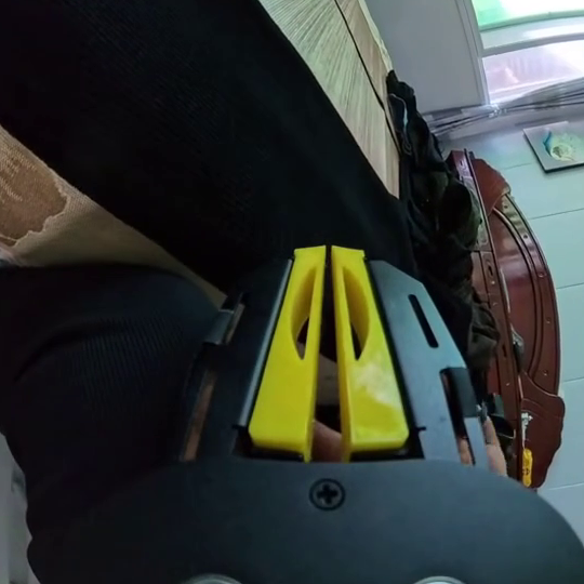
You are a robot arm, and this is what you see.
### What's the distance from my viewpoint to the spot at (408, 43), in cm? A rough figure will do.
about 199 cm

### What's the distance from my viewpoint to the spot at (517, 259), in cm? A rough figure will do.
about 180 cm

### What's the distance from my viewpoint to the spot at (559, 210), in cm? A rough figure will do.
about 180 cm

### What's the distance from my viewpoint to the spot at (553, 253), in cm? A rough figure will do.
about 173 cm

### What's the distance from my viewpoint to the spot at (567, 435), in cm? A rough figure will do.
about 124 cm

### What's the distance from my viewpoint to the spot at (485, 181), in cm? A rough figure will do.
about 220 cm

